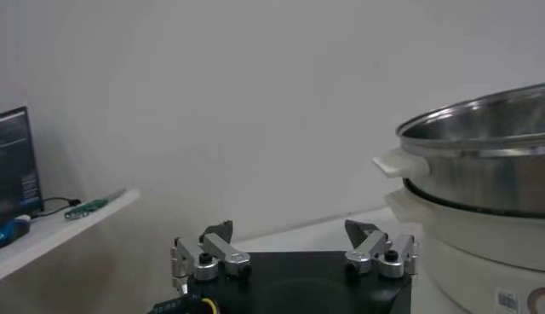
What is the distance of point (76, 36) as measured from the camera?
657 mm

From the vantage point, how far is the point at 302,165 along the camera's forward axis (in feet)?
2.217

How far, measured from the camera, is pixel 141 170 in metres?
0.716

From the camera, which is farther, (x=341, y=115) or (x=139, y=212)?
(x=139, y=212)

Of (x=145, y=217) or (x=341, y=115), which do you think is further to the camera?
(x=145, y=217)

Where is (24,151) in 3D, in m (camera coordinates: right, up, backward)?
(-0.605, 0.020, -0.667)

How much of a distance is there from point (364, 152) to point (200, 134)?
1.298 ft

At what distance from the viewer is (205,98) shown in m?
0.662

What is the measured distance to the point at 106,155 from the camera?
0.717 metres

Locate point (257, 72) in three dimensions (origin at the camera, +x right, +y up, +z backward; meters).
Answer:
(-0.040, 0.199, -0.638)

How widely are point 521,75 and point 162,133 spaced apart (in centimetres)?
82.1

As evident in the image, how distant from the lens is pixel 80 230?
44.5 centimetres

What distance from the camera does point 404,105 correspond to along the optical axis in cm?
62.6

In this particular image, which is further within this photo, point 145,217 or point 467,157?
point 145,217

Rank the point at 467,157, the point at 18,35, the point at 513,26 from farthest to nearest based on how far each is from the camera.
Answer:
the point at 18,35
the point at 513,26
the point at 467,157

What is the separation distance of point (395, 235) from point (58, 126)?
84.1cm

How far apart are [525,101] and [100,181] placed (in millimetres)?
910

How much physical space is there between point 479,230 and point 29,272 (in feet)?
3.593

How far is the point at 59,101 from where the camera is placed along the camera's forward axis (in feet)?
2.283

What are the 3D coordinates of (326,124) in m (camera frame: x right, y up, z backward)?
(0.119, 0.082, -0.650)

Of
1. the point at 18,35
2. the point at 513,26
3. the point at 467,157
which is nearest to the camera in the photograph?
the point at 467,157

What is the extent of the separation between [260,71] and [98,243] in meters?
0.647

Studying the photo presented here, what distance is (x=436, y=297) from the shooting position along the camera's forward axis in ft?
1.204
